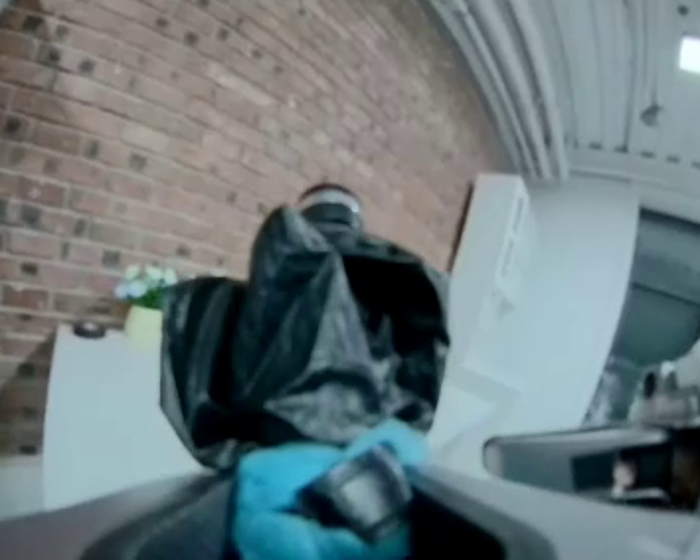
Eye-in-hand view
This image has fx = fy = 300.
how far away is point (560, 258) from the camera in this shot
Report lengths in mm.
2353

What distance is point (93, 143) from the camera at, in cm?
48.1

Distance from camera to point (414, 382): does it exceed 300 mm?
No.

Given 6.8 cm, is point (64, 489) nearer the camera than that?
No.

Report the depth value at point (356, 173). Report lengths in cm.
108.9

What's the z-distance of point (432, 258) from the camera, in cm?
164.1

